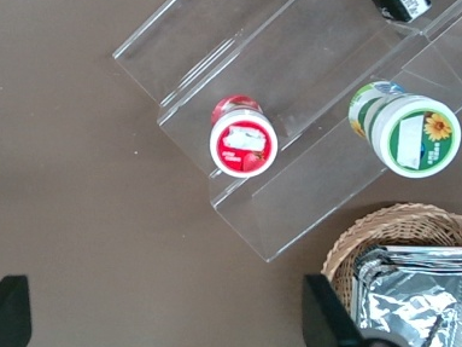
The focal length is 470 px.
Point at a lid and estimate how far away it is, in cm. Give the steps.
Position in the image: (244, 140)
Endpoints: (243, 109), (243, 177)
Apparent size = 177 - 109 = 68 px
Real size: about 5.6 cm
Distance = focal length * real size / apparent size = 470 * 5.6 / 68 = 38.7 cm
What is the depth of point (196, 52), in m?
0.527
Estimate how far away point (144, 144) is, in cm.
55.5
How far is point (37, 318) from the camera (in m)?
0.620
